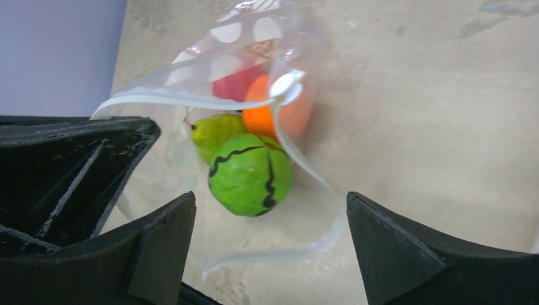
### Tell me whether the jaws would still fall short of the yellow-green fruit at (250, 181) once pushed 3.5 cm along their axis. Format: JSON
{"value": true}

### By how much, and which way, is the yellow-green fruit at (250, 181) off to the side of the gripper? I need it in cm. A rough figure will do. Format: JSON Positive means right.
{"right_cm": -2}

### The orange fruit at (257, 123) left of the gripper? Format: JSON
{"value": true}

